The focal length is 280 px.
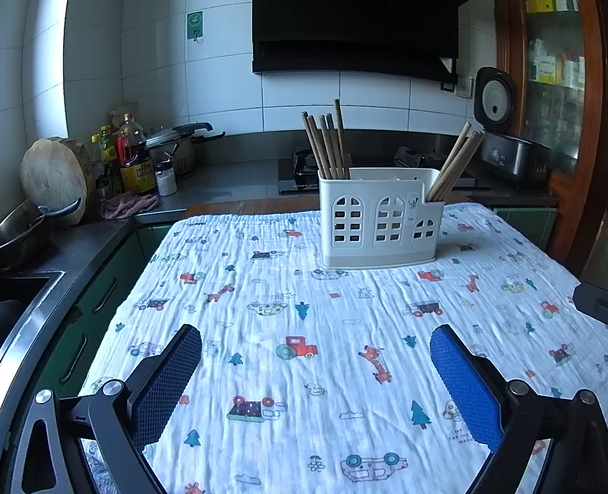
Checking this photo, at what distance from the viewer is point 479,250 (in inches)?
18.36

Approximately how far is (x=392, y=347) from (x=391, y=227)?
181 mm

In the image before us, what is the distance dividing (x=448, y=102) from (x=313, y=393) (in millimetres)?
1384

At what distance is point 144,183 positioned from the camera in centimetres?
82.7

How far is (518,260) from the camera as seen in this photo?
427mm

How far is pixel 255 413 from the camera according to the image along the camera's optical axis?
0.764 feet

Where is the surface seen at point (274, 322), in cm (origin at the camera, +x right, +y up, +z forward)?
(-3.7, -9.3, 34.0)

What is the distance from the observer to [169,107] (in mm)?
1042

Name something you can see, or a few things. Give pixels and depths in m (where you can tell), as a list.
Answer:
- white printed cloth (313,317): 0.345 m
- pan (22,231)
- round board (54,177)
- white utensil caddy (380,223): 0.401 m

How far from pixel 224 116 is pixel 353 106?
21.94 inches

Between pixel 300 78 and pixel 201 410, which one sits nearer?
pixel 201 410

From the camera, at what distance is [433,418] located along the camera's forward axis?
21.2 cm

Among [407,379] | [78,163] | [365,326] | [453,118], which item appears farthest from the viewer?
[453,118]

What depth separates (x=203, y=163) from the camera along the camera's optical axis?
1162 mm

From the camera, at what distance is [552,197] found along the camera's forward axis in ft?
2.725

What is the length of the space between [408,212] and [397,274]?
0.315 feet

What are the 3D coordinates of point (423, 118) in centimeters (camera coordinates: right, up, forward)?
(55.3, 60.3, 115.8)

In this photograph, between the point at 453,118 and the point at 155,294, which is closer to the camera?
the point at 155,294
